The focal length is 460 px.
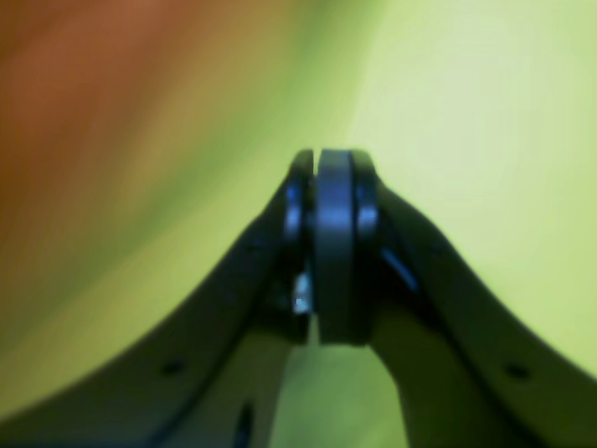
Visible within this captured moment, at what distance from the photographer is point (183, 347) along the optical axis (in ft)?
0.21

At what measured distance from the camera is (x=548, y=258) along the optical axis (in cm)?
19.0

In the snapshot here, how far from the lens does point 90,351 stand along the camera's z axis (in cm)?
18.1

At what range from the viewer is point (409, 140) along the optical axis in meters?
0.20

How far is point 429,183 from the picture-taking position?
199 mm

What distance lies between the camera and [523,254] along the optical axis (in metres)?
0.19

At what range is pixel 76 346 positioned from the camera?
7.14 inches

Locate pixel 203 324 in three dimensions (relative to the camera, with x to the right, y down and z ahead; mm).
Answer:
(-13, 14, 68)

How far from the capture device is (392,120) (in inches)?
8.02

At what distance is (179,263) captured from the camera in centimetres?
19.0
